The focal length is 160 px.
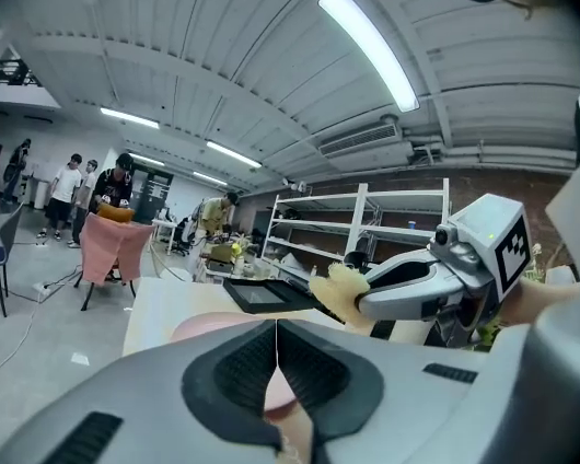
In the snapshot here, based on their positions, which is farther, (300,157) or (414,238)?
(300,157)

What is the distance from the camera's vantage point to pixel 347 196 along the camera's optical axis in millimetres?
2225

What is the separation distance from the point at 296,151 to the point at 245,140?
1099 mm

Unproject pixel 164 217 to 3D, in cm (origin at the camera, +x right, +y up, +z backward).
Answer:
(-356.4, 45.7, -396.0)

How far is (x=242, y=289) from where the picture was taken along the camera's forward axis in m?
0.611

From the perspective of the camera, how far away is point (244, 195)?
5552mm

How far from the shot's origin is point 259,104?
1.973m

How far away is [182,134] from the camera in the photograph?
2963 millimetres

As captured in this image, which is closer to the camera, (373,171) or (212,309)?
(212,309)

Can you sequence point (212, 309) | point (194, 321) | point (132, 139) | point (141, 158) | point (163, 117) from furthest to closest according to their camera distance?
point (141, 158) → point (132, 139) → point (163, 117) → point (212, 309) → point (194, 321)

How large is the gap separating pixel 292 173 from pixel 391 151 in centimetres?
272.9

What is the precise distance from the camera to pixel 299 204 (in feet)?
10.690

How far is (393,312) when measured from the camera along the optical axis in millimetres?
134

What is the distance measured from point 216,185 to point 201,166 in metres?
0.780

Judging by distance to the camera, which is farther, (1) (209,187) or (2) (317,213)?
(1) (209,187)

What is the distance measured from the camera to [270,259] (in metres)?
3.317

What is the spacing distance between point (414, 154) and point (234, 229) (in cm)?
512.3

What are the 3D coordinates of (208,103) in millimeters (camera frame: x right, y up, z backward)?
(-1293, 2155, -2148)

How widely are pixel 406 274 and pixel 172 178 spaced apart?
6109mm

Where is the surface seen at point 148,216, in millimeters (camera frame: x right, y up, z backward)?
(-4486, 554, -4182)

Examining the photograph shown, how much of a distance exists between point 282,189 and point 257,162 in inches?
50.64

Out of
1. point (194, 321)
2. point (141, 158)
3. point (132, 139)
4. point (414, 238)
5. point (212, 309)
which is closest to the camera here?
point (194, 321)

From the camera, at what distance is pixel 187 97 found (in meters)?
1.988
